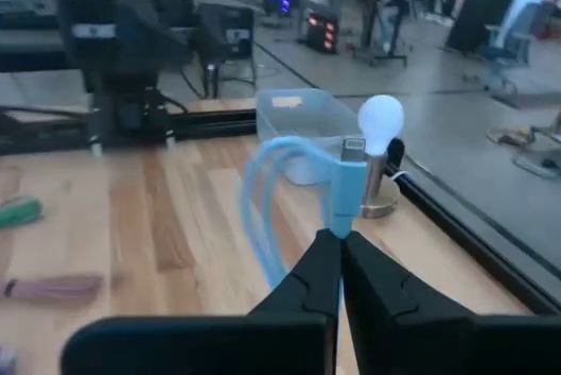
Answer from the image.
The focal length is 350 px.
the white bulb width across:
5 cm
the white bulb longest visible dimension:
8 cm
